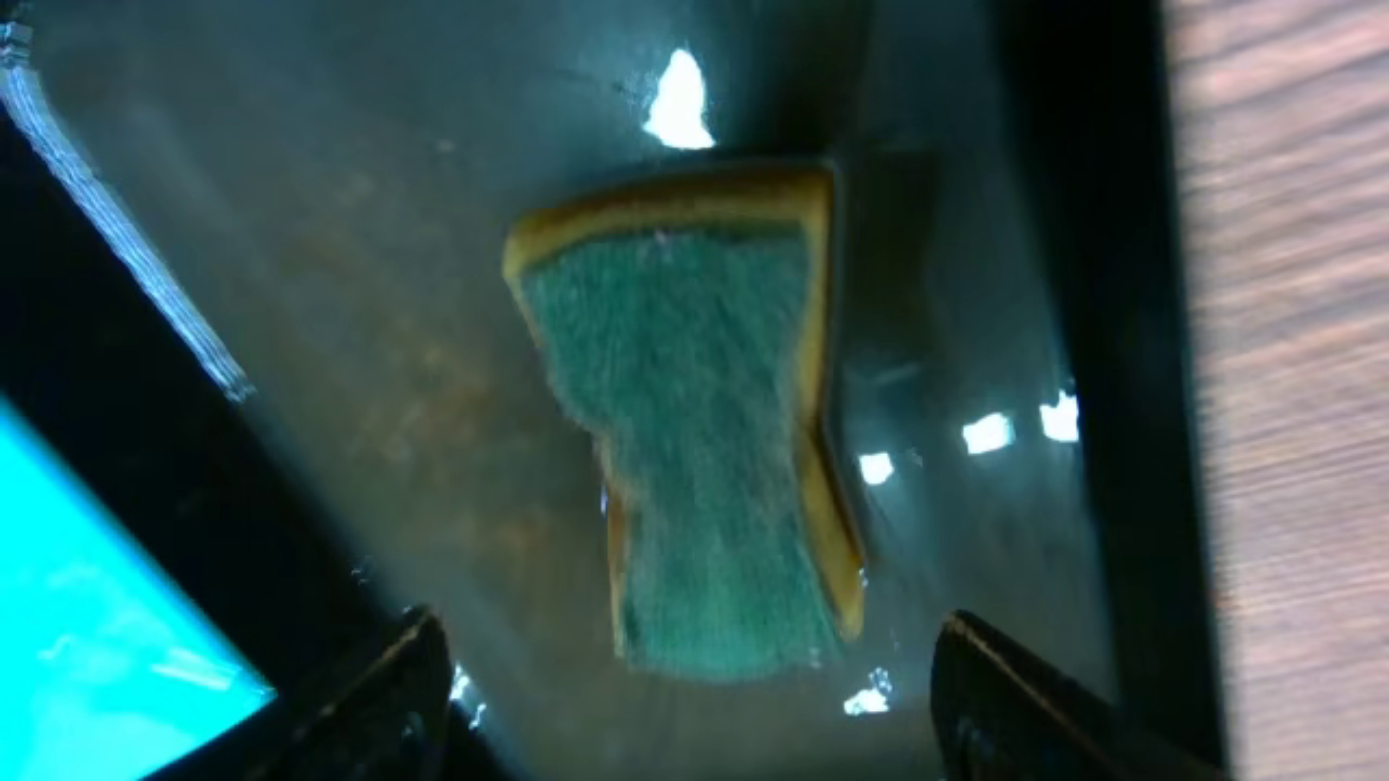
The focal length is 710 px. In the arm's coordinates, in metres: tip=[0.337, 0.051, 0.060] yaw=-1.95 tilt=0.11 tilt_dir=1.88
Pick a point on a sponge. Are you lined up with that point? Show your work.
Sponge: pixel (706, 434)
Spot straight below the gripper: (705, 493)
Offset right in the image ≈ -0.001 m
Offset up in the image ≈ 0.013 m
Image right, in the arm's axes = (cos(yaw), sin(yaw)) = (cos(-1.95), sin(-1.95)) = (-0.370, -0.929)
Image up, in the arm's axes = (-sin(yaw), cos(yaw)) = (0.929, -0.370)
Move = offset right × image right + offset up × image up = -0.001 × (-0.370, -0.929) + 0.013 × (0.929, -0.370) = (0.012, -0.004) m
Target = tip + move = (0.337, 0.051) + (0.012, -0.004) = (0.349, 0.047) m
Distance to move = √(0.012² + (-0.004)²) = 0.013 m
Lined up (within 0.02 m)? 0.013 < 0.02, so yes
